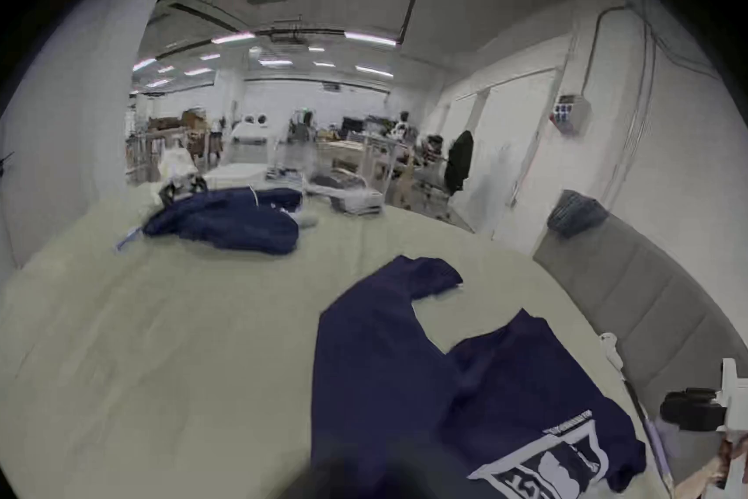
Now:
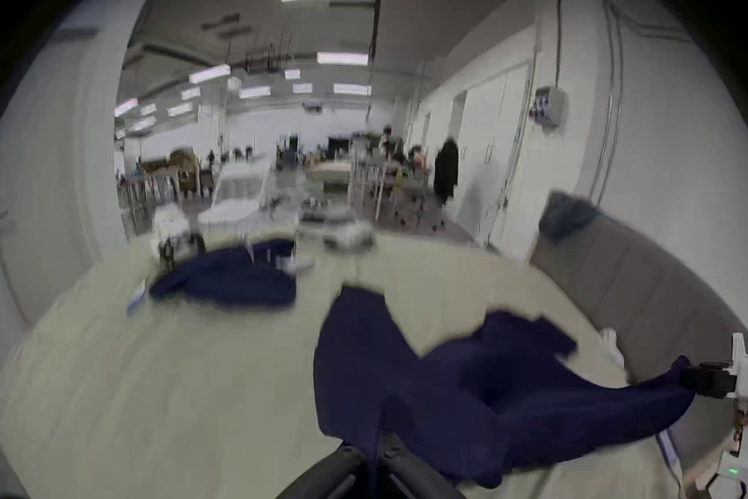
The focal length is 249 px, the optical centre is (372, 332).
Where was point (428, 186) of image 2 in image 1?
[438, 176]
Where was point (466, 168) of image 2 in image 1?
[479, 163]
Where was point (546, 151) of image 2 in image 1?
[562, 155]
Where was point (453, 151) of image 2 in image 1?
[468, 143]
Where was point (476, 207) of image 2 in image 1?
[484, 203]
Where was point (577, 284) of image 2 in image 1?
[579, 284]
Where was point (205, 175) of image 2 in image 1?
[214, 138]
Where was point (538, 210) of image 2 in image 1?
[548, 209]
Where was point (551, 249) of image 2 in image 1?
[556, 247]
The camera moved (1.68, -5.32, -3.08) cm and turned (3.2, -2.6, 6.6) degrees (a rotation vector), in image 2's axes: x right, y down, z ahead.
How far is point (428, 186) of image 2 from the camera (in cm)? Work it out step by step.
Same point in image 1: (438, 176)
Lens distortion: too large to triangulate
Depth ≈ 263.9 cm
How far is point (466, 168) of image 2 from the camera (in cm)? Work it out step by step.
Same point in image 1: (479, 163)
Lens distortion: too large to triangulate
Depth ≈ 294.3 cm
